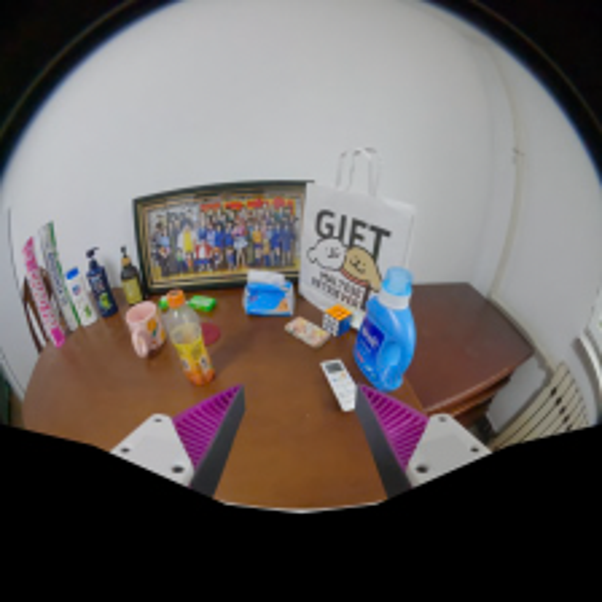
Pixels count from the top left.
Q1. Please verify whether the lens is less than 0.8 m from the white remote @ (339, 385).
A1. yes

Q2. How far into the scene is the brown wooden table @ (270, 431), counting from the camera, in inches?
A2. 14.8

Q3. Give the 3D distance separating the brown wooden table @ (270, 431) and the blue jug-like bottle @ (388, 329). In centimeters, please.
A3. 28.7

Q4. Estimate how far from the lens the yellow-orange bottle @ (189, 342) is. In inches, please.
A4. 15.2

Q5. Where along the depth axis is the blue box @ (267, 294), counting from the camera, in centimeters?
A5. 66.0

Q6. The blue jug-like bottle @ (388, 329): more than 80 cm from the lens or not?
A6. no

